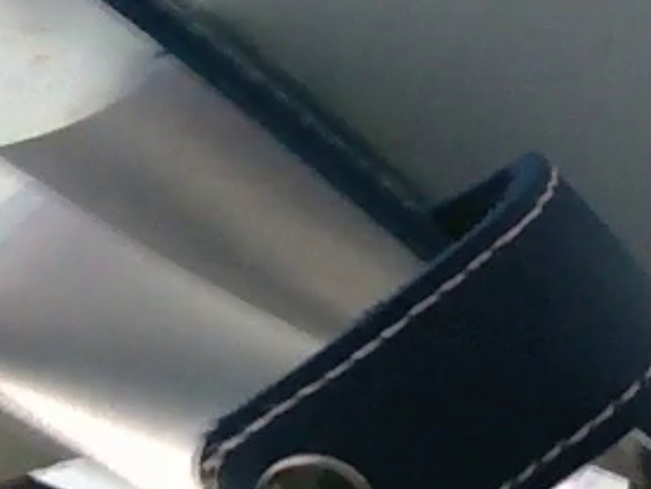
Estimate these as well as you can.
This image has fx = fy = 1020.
Depth of the point at column 262, row 192 from the viewer?
A: 32.5 centimetres
B: 15.7 centimetres
B
Let me know the depth of the point at column 119, row 431.
A: 9.4 centimetres
B: 3.4 centimetres
C: 15.8 centimetres
D: 5.6 centimetres
C
Which is nearest the camera out of the point at column 385, row 334 and the point at column 95, row 265?
A: the point at column 385, row 334
B: the point at column 95, row 265
A
Can you tell how far the point at column 163, row 350 is from the camera?
A: 15.2 centimetres
B: 8.5 centimetres
C: 27.3 centimetres
A
Range to the point at column 277, row 322?
A: 9.4 centimetres
B: 15.3 centimetres
B
Depth reading at the point at column 472, row 119?
A: 5.2 centimetres
B: 15.3 centimetres
C: 8.9 centimetres
B
Q: distance between the point at column 277, row 322 and the point at column 472, row 119?
A: 2.0 centimetres
B: 8.6 centimetres
C: 0.9 centimetres
D: 4.1 centimetres
D
